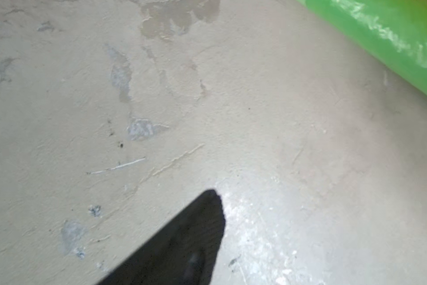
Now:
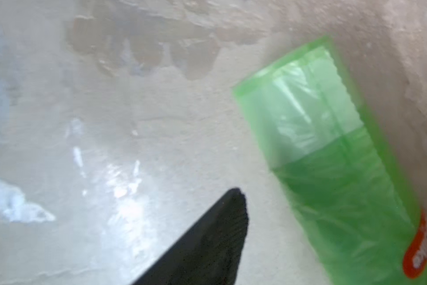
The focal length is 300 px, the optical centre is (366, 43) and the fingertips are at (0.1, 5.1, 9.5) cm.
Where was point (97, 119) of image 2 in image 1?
[171, 67]
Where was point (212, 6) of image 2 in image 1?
out of view
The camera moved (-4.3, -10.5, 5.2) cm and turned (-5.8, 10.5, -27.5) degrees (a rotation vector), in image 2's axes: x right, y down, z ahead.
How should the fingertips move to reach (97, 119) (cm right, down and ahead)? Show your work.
Match in image 1: (171, 67)
Lens distortion: small
Corrected for the turn = (171, 67) rotated by (5.8, -10.5, 27.5) degrees = (101, -84)
Parallax in y = -84 − 119 = -203 px
Pixels from centre = -84 − 43 = -127 px
Depth = (focal length × move down − pixels from centre × move ahead) ÷ parallax = (300 × (-10.5) − (-127) × 5.2) ÷ (-203) = (-3150 − (-660.4)) ÷ (-203) = -2489.6 ÷ (-203) = 12.3 cm
Right of the camera ≈ -11.1 cm
Down from the camera ≈ 2.9 cm
Offset = (right, down, depth) − fingertips = (-11.1, 2.9, 12.3) − (0.1, 5.1, 9.5) = (-11.2, -2.2, 2.8) cm
Between the fingers? no
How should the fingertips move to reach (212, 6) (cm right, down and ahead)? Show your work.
Match in image 1: out of view, so can't triangulate
Depth by eye ≈ 13.4 cm
Right of the camera = (x − centre x) × depth ÷ focal length = (212 − 366) × 13.4 ÷ 300 = -6.9 cm
Down from the camera = (y − centre y) × depth ÷ focal length = (6 − 43) × 13.4 ÷ 300 = -1.7 cm
Offset = (right, down, depth) − fingertips = (-6.9, -1.7, 13.4) − (0.1, 5.1, 9.5) = (-7.0, -6.8, 3.9) cm
Between the fingers? no
